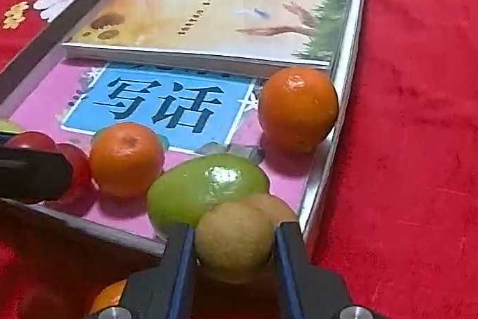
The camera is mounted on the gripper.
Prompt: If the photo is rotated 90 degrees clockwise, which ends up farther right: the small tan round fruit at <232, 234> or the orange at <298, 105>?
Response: The orange.

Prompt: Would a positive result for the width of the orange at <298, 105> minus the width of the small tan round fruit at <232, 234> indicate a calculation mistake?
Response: No.

